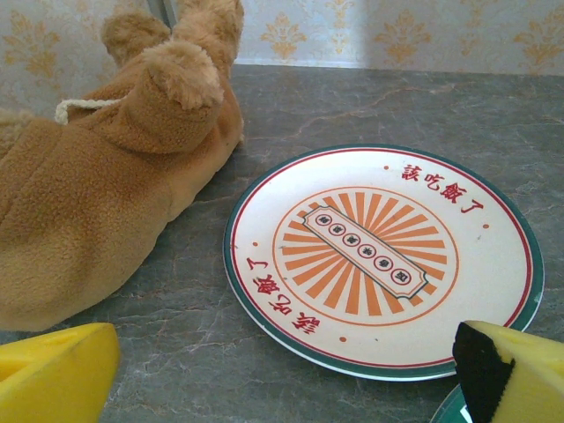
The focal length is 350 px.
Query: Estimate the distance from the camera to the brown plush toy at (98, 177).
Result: approximately 177 millimetres
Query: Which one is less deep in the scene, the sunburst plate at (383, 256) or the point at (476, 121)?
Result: the sunburst plate at (383, 256)
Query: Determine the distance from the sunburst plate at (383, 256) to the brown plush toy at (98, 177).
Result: approximately 166 millimetres
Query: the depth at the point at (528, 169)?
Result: approximately 262 millimetres
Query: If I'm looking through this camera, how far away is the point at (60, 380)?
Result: approximately 75 millimetres
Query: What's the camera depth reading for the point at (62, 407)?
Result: approximately 75 millimetres
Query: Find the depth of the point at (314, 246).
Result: approximately 222 millimetres
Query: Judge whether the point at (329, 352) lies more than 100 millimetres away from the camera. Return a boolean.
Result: true
